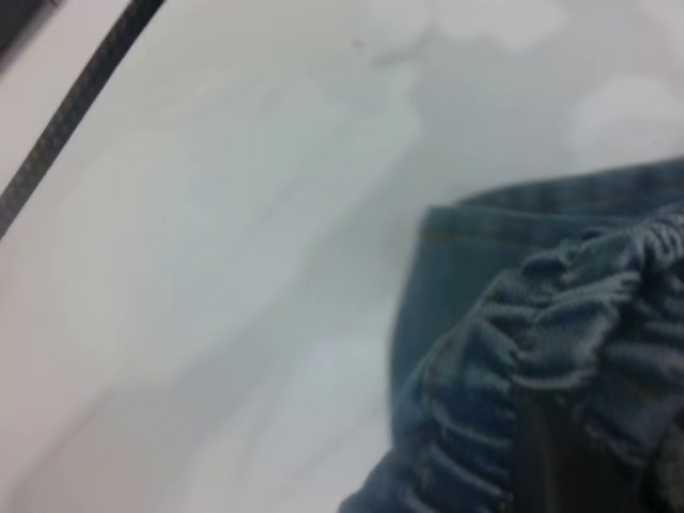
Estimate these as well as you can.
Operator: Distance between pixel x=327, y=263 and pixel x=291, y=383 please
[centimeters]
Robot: 6.7cm
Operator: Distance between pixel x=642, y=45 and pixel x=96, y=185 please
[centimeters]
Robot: 37.6cm
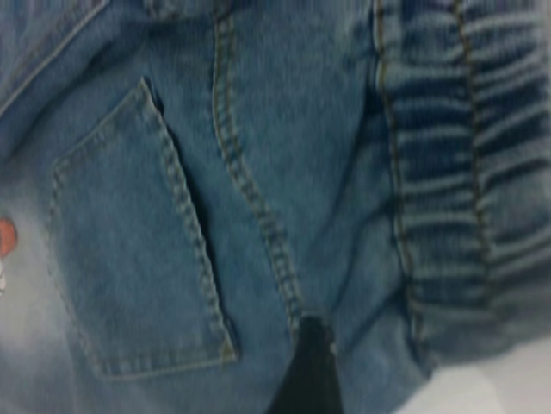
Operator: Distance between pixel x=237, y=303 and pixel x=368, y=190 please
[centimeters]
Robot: 7.7cm
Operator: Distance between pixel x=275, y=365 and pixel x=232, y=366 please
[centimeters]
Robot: 2.4cm
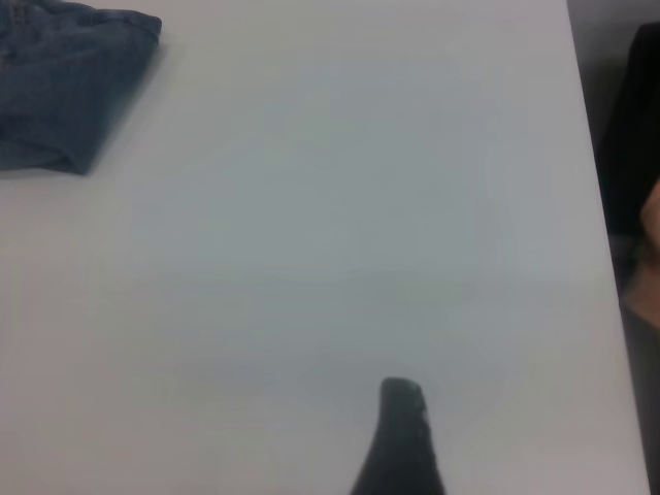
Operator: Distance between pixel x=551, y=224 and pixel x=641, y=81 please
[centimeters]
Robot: 33.8cm
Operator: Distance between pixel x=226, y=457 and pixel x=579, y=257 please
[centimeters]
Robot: 28.4cm
